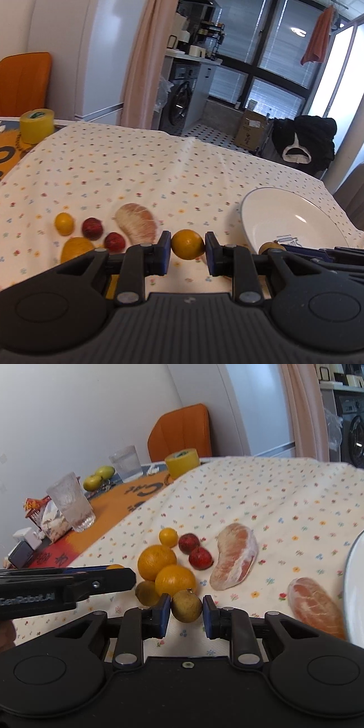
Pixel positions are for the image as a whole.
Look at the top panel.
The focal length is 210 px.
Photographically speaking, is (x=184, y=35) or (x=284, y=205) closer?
(x=284, y=205)

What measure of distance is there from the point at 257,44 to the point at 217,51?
21.42 inches

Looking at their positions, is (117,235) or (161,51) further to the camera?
(161,51)

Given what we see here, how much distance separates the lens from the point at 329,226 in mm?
290

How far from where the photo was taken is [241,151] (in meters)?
2.386

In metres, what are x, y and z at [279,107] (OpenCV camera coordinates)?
(1.280, -0.987, 2.418)

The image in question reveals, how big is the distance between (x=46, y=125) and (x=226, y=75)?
2651 mm

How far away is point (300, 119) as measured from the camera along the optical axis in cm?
108.7

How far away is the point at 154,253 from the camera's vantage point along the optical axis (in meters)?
0.107

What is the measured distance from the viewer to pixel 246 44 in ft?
7.165

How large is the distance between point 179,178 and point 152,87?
98.4 centimetres

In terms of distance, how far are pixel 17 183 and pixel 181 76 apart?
162.1cm

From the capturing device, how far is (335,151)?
3.542ft

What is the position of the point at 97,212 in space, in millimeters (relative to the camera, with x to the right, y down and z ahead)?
(-109, 38, 250)

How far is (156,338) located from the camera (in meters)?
0.041

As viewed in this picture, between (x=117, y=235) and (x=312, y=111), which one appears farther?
(x=312, y=111)

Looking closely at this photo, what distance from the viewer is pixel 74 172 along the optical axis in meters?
0.300

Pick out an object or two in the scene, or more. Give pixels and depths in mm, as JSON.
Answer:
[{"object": "small yellow fruit", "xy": [63, 223], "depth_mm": 203}, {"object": "yellow tape roll", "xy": [36, 126], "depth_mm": 330}, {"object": "peeled pomelo segment", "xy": [139, 224], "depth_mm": 234}, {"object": "larger yellow fruit", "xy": [76, 248], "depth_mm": 166}, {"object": "round orange fruit", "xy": [188, 244], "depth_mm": 139}, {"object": "floral tablecloth", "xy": [135, 157], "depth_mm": 377}]
